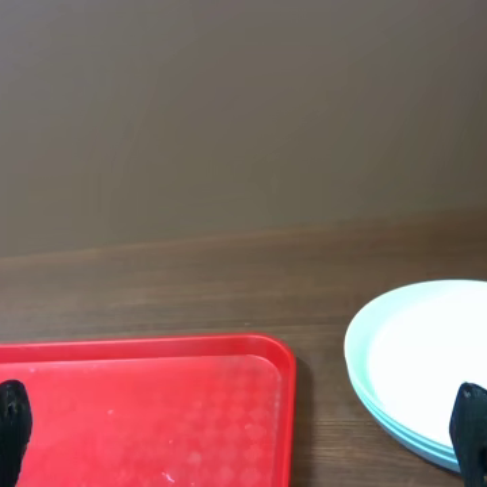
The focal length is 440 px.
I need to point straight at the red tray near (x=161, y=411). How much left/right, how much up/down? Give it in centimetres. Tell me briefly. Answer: Adjust 6.4 centimeters left and 19.5 centimeters down.
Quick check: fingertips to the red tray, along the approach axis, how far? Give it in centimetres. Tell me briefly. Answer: 18.7 centimeters or so.
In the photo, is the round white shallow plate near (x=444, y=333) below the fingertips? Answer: No.
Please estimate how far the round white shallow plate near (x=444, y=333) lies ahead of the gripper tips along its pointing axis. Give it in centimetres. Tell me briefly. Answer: 22.6 centimeters or so.
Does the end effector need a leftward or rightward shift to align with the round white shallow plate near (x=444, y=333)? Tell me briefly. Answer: Right, as far as I can tell.
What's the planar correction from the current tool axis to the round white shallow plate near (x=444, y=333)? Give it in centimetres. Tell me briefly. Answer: It's 16.6 centimeters right and 14.7 centimeters down.
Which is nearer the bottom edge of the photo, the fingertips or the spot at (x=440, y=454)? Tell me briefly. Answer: The spot at (x=440, y=454) is closer to the bottom edge than the fingertips.
